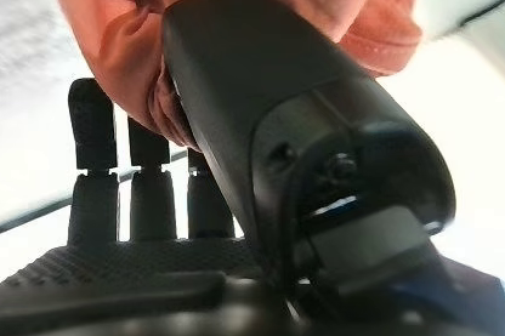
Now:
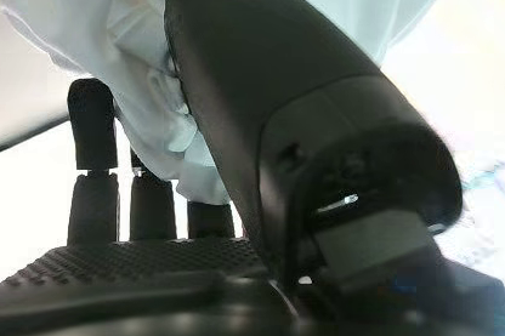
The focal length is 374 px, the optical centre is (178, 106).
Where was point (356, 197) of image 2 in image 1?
on the gripper
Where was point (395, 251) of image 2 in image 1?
on the gripper
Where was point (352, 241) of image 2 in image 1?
on the gripper
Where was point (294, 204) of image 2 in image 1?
on the gripper
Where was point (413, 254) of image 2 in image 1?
on the gripper
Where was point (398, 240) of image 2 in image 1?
on the gripper
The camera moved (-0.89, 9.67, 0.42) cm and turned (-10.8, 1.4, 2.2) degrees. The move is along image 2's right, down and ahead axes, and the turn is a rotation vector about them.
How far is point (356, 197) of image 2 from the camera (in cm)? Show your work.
Match in image 1: it moves with the camera, so can't triangulate
Estimated depth ≈ 5.1 cm
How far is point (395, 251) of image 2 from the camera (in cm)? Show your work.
Match in image 1: it moves with the camera, so can't triangulate
Estimated depth ≈ 4.7 cm
